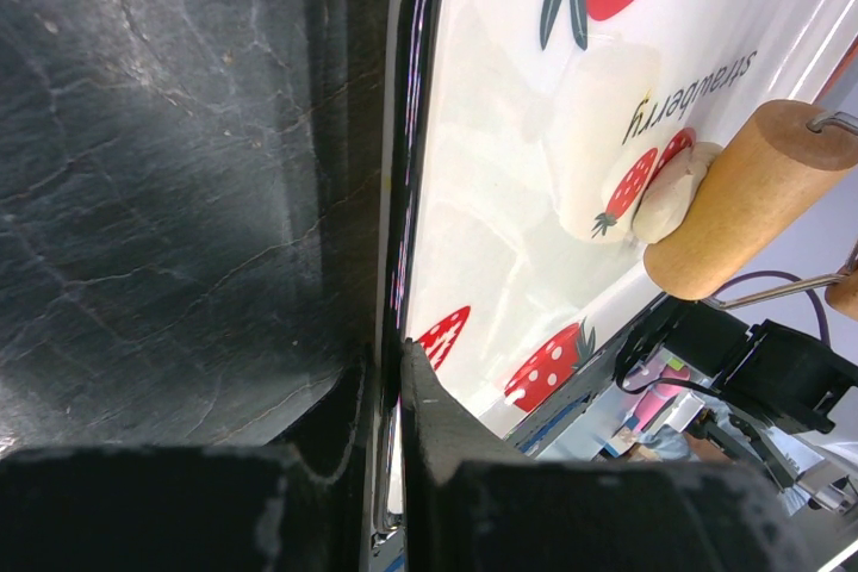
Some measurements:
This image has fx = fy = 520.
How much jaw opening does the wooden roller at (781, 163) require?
I'd put it at 0.040 m.
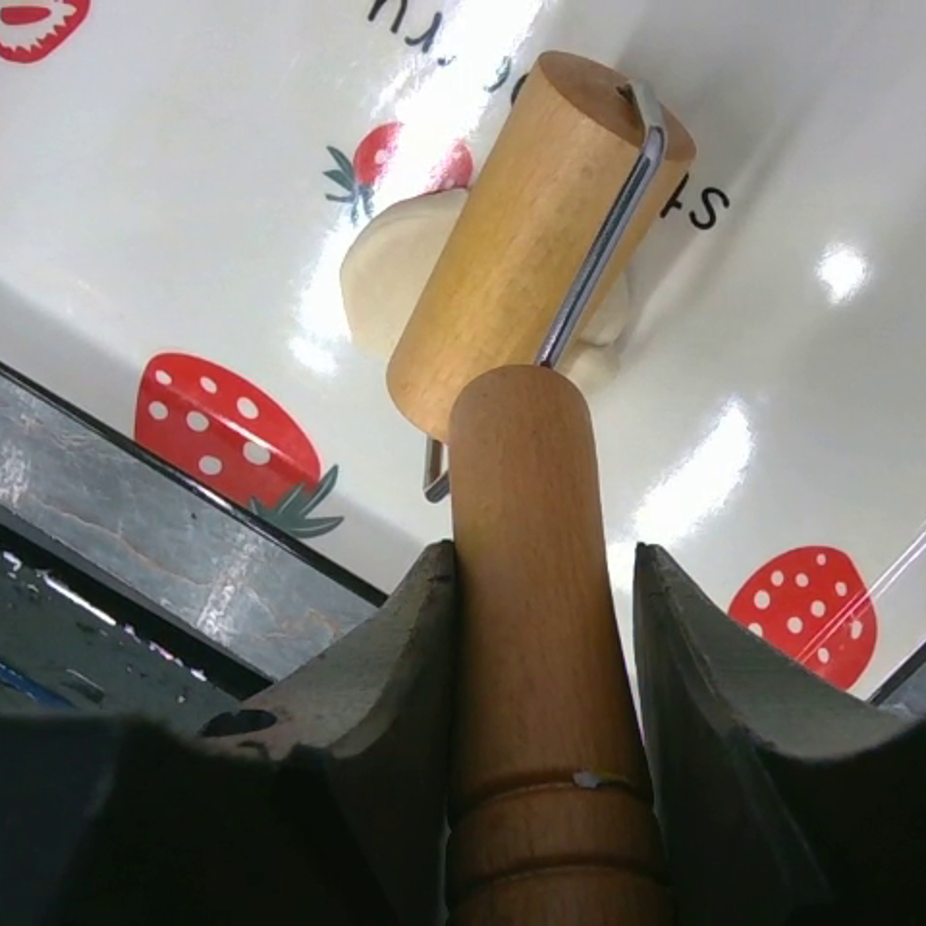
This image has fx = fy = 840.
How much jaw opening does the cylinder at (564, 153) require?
I'd put it at 0.030 m.
